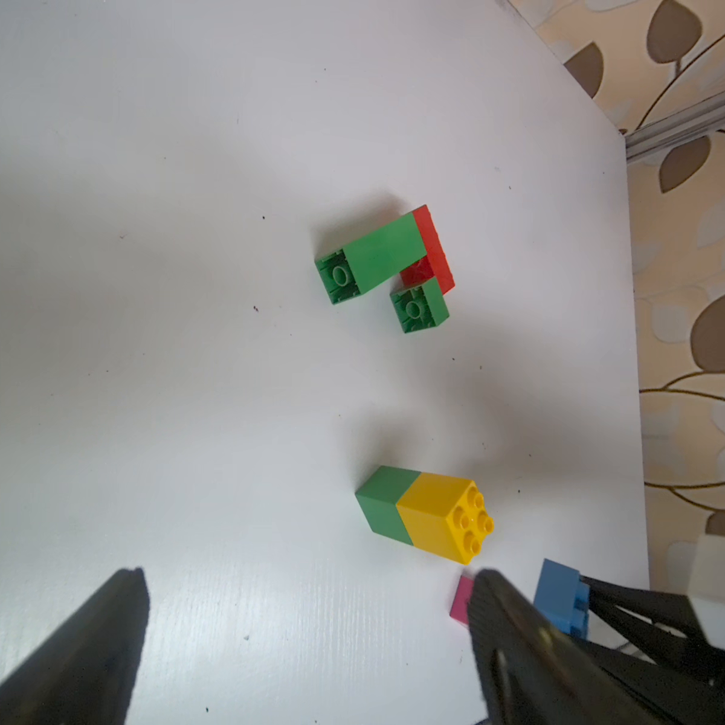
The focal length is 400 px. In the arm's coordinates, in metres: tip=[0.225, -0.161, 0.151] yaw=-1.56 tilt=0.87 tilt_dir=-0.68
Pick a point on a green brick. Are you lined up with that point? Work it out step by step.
Green brick: pixel (386, 510)
Going straight down, the gripper lands at: (147, 506)
Offset right in the picture ≈ 0.139 m
Offset up in the picture ≈ -0.013 m
Picture right, in the arm's axes = (cos(yaw), sin(yaw)) = (cos(-1.56), sin(-1.56)) = (0.011, -1.000)
Picture up, in the arm's axes = (-sin(yaw), cos(yaw)) = (1.000, 0.011)
Move = offset right · picture right + offset up · picture up = 0.139 · (0.011, -1.000) + (-0.013) · (1.000, 0.011) = (-0.011, -0.139) m
Goal = tip + move = (0.225, -0.161) + (-0.011, -0.139) = (0.214, -0.300) m
Distance to move = √((-0.011)² + (-0.139)²) = 0.139 m
Lined up (within 0.02 m)? 0.139 ≥ 0.02, so no
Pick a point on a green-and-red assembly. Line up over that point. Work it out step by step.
Green-and-red assembly: pixel (379, 251)
Going straight down, the gripper lands at: (147, 506)
Offset right in the picture ≈ 0.129 m
Offset up in the picture ≈ 0.145 m
Picture right, in the arm's axes = (cos(yaw), sin(yaw)) = (cos(-1.56), sin(-1.56)) = (0.011, -1.000)
Picture up, in the arm's axes = (-sin(yaw), cos(yaw)) = (1.000, 0.011)
Move = offset right · picture right + offset up · picture up = 0.129 · (0.011, -1.000) + 0.145 · (1.000, 0.011) = (0.146, -0.127) m
Goal = tip + move = (0.225, -0.161) + (0.146, -0.127) = (0.371, -0.288) m
Distance to move = √(0.146² + (-0.127)²) = 0.194 m
Lined up before moving (within 0.02 m)? 0.194 ≥ 0.02, so no
